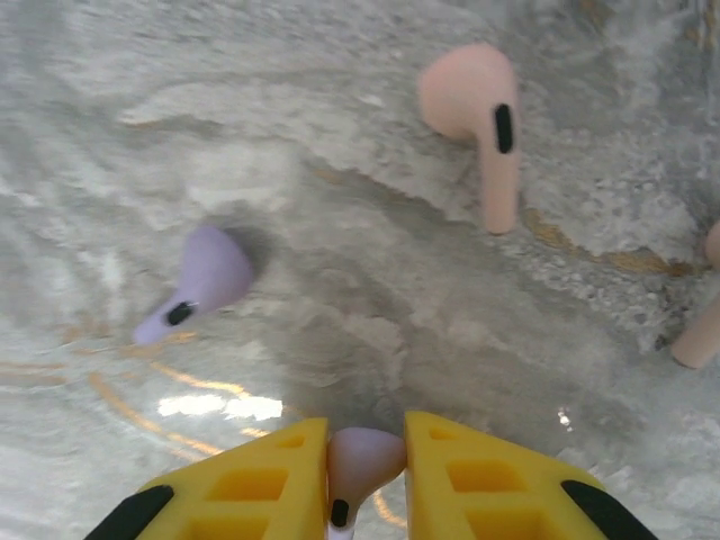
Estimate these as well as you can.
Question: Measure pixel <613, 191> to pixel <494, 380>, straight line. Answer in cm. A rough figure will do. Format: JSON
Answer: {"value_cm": 4}

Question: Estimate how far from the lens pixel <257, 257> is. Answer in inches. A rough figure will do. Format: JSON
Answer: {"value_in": 4}

